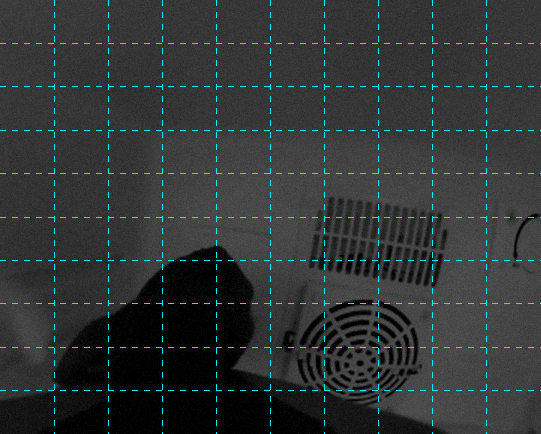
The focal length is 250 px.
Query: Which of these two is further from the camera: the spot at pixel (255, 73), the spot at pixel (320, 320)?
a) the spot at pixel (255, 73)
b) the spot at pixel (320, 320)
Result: b) the spot at pixel (320, 320)
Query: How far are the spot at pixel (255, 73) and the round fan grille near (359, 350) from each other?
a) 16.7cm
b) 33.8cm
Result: a) 16.7cm
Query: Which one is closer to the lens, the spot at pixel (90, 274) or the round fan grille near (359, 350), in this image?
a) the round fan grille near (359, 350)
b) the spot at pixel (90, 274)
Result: b) the spot at pixel (90, 274)
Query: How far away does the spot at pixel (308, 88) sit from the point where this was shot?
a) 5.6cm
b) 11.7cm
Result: b) 11.7cm
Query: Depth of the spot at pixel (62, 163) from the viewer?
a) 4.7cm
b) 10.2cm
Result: b) 10.2cm
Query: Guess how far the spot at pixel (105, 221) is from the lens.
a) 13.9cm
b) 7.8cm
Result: a) 13.9cm
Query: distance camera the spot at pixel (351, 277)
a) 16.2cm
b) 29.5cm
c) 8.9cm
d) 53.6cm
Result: a) 16.2cm
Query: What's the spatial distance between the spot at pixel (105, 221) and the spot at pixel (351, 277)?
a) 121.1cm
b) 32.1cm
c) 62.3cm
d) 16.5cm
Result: d) 16.5cm
